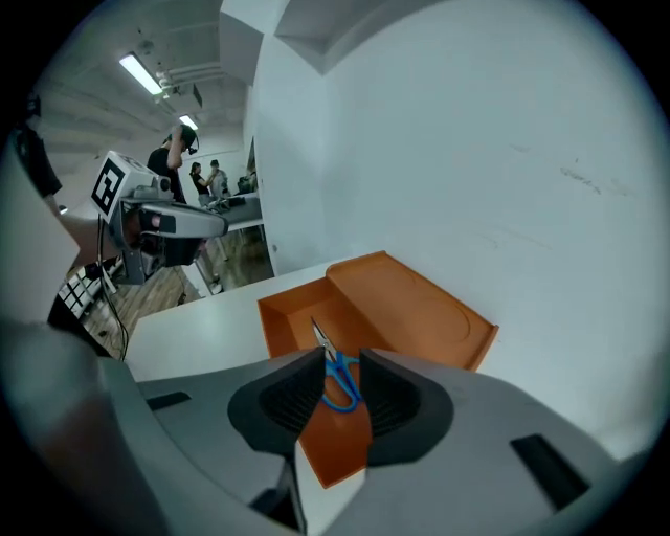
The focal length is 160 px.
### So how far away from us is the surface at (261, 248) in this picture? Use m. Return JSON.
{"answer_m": 2.322}

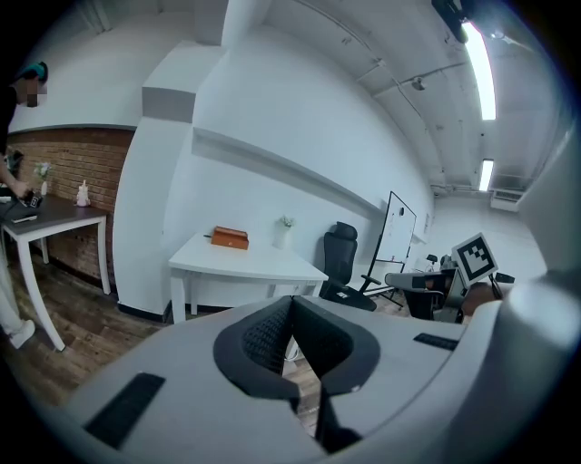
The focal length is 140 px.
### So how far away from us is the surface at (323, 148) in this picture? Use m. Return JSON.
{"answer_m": 1.180}

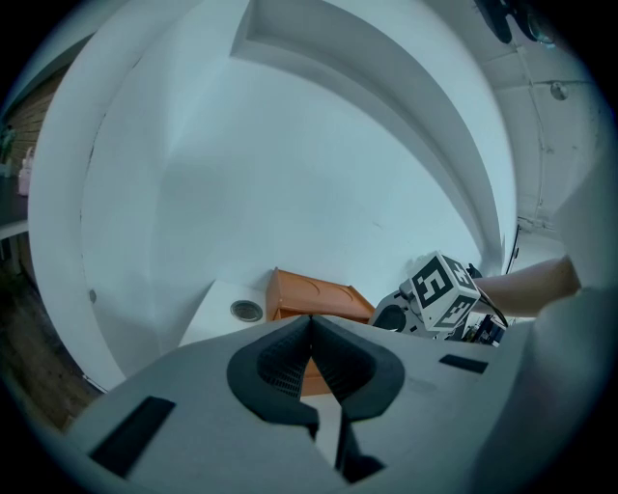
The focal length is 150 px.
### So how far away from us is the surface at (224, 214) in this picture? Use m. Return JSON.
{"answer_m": 0.309}

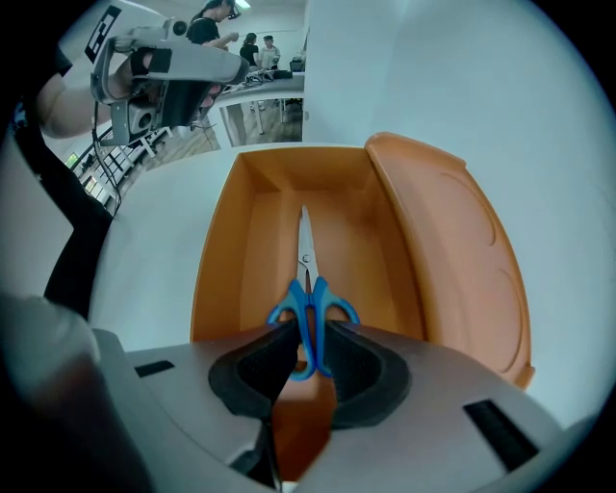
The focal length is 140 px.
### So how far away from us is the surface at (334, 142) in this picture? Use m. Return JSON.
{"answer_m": 0.410}

